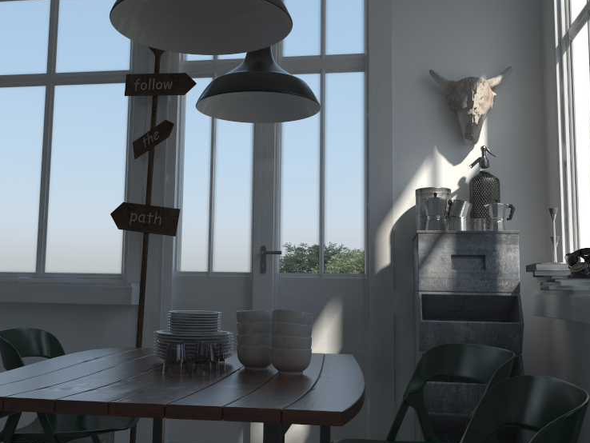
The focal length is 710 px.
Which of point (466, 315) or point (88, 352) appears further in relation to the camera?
point (466, 315)

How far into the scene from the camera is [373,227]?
4400 millimetres

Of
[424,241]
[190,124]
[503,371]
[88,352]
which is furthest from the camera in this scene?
[190,124]

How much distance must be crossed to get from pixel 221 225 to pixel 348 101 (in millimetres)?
1151

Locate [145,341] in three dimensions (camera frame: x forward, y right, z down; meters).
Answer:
(4.50, -0.96, 0.77)

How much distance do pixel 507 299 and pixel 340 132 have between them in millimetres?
1524

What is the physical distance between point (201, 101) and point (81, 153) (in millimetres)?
1467

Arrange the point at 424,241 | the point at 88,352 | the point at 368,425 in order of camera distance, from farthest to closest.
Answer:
the point at 368,425, the point at 424,241, the point at 88,352

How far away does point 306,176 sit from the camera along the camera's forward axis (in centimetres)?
456

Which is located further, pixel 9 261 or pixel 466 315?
pixel 9 261

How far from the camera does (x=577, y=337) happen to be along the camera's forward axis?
3.70 m

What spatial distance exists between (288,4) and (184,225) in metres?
1.62

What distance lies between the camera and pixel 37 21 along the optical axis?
4903mm

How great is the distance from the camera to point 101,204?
4711mm

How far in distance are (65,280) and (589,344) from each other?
10.3 feet

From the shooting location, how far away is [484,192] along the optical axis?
13.6ft

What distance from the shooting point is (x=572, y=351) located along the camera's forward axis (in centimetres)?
381

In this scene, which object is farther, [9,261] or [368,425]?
[9,261]

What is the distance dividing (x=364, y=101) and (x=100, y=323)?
224 centimetres

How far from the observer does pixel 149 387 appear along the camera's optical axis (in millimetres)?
1980

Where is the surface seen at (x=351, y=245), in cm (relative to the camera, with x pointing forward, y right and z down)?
(448, 35, 15)

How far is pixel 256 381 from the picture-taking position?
7.15 ft

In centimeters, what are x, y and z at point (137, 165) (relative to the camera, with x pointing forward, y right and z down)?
(463, -104, -37)
